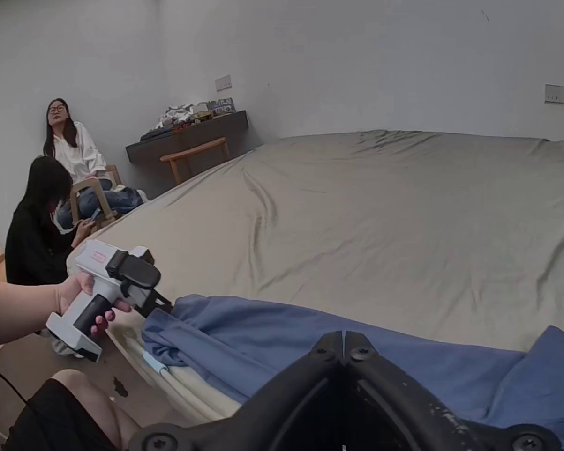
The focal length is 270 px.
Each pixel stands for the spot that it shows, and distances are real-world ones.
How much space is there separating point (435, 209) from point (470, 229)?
114 millimetres

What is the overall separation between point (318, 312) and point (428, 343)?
158 millimetres

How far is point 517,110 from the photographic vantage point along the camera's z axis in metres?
0.87

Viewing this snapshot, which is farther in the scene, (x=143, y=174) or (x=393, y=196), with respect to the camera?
(x=143, y=174)

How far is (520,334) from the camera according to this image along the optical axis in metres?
0.22

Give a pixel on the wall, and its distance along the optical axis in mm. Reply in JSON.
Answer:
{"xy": [386, 4], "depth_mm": 1010}

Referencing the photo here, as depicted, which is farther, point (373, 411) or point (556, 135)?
point (556, 135)

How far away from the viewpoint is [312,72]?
1455 millimetres

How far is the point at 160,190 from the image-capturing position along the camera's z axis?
2376 millimetres

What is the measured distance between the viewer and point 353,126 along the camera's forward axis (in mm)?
1480

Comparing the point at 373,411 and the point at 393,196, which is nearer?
the point at 373,411

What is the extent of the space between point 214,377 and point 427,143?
3.914 ft

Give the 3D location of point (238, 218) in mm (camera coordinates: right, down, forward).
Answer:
(-120, -20, 736)

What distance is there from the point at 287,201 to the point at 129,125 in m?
2.06

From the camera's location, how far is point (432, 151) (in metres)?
0.92

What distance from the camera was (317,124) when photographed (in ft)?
5.29

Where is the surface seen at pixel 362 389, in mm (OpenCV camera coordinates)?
(22, 51, 69)

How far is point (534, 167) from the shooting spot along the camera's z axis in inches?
23.30
